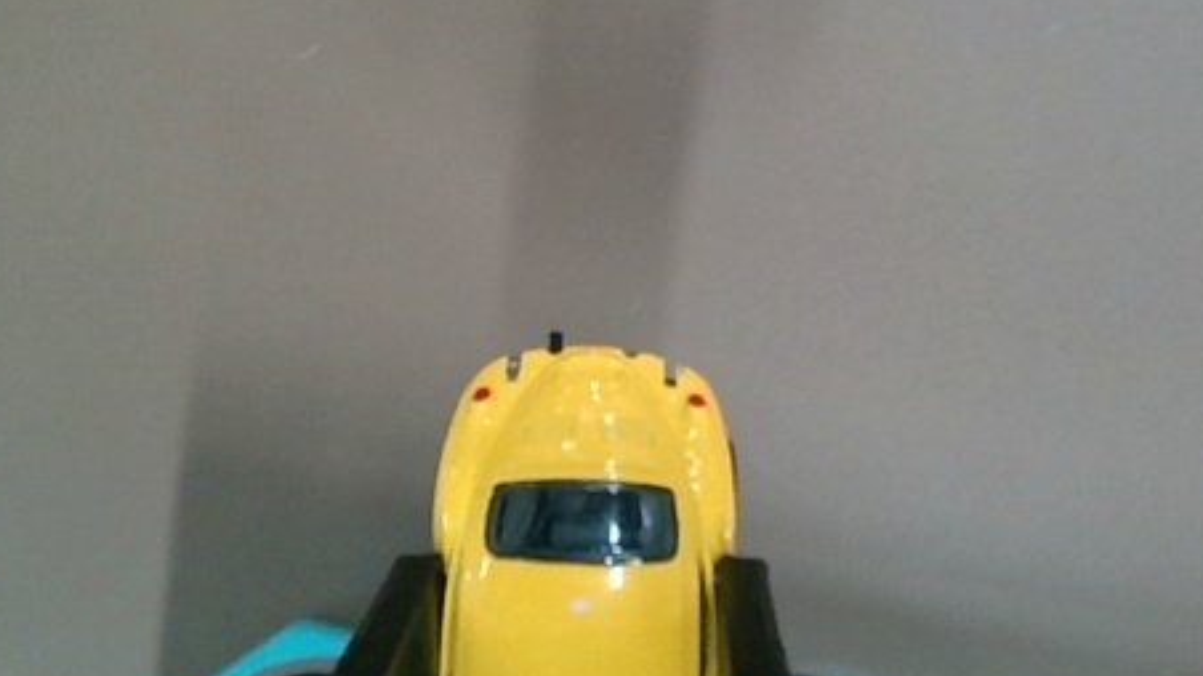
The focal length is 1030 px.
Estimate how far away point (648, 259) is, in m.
0.309
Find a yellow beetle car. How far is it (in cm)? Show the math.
Position in the image: (584, 493)
Endpoints: (446, 607), (715, 611)
Apparent size = √((715 − 446)² + (611 − 607)²) = 269 px
Physical size ≈ 3.8 cm
Distance from the camera = focal length × physical size / apparent size = 1030 × 3.8 / 269 = 14.6 cm
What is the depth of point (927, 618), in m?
0.309
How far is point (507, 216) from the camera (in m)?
0.313
